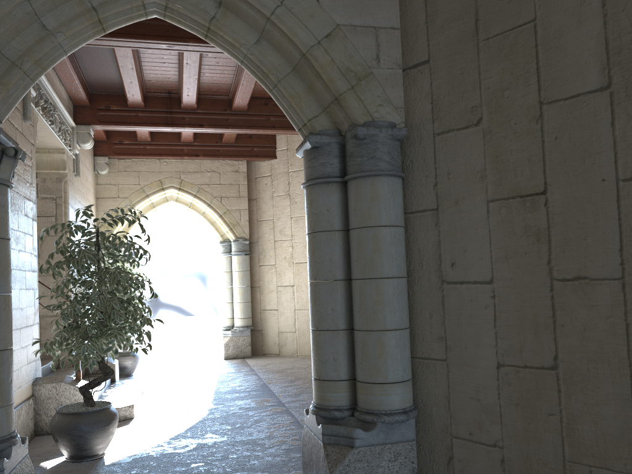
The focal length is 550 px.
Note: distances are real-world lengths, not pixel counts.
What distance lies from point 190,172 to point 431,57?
19.7 feet

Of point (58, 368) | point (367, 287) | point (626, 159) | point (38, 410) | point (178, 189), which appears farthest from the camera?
point (178, 189)

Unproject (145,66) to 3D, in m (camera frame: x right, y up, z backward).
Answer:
(-1.74, 2.00, -5.57)

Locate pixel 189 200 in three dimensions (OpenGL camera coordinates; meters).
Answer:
(-1.87, 0.91, -8.08)

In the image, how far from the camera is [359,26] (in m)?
2.49

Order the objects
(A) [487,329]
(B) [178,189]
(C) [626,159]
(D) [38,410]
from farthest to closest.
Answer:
(B) [178,189]
(D) [38,410]
(A) [487,329]
(C) [626,159]

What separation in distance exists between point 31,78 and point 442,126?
1805mm

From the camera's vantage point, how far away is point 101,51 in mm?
5147

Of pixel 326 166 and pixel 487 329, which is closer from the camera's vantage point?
pixel 487 329

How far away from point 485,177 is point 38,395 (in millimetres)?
3572

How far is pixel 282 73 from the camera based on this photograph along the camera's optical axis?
256 centimetres

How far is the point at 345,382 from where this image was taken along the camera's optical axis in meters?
2.53

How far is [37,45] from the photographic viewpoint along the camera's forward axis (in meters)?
2.30

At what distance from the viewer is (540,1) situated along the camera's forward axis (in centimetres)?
212

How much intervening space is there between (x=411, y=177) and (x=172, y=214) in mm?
7754

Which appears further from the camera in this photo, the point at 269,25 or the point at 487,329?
the point at 269,25

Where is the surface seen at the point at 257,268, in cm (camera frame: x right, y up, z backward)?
(-89, -9, -833)

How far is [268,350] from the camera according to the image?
26.9 ft

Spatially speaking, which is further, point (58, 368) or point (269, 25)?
point (58, 368)

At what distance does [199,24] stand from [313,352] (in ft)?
5.29

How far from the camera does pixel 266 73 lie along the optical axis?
256 centimetres

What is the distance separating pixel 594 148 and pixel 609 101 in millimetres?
166

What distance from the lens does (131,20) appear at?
8.12 ft
